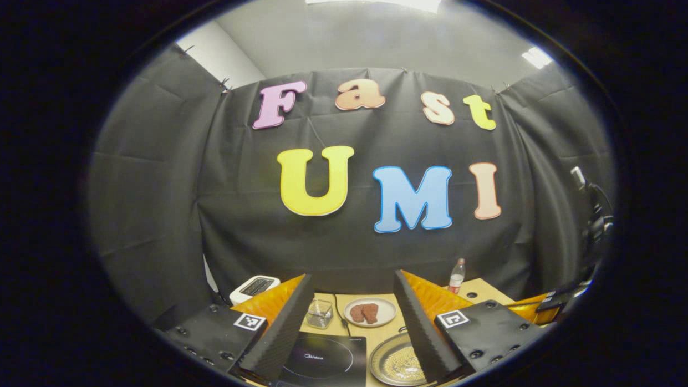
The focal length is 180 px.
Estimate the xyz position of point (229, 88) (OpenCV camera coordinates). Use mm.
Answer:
(-800, -833, 826)

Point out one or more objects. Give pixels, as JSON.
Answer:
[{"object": "cooktop", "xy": [322, 359]}, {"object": "pot", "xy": [395, 365]}]

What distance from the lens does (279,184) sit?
0.775m

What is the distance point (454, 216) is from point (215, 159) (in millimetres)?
1241

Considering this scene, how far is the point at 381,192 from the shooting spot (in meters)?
0.732

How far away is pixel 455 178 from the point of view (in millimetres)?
683

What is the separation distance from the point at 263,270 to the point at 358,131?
91.0 centimetres

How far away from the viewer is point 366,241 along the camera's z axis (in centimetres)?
74.0

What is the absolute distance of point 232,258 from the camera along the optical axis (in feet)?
2.534

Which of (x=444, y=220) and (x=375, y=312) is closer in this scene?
(x=375, y=312)

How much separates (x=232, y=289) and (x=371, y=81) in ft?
5.199

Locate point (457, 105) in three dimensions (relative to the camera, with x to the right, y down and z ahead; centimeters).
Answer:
(58.4, -53.1, 67.7)

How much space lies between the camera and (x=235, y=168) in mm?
788

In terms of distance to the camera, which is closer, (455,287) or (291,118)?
(455,287)

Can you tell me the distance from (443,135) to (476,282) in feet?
2.886

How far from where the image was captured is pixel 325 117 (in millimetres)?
782

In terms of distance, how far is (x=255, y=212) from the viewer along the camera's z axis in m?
0.767
